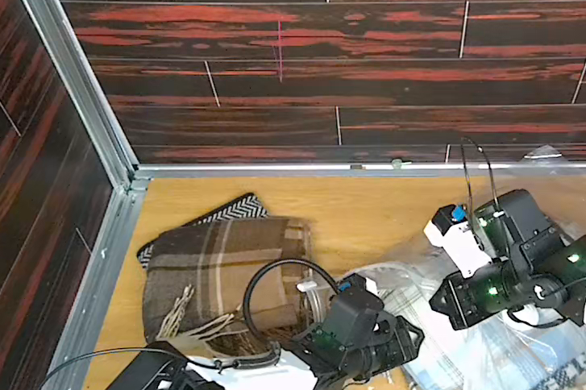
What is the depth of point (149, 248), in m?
1.07
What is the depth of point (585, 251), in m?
0.58
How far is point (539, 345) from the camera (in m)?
0.84
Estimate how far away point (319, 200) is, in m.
1.18
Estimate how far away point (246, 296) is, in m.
0.84
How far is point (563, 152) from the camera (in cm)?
124.0
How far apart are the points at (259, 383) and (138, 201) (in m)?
0.77
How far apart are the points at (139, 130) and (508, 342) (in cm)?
83.1
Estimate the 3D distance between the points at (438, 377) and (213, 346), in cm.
35.7
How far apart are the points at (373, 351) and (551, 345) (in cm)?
25.6
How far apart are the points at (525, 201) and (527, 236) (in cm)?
3.8
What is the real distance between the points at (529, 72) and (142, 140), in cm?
78.1
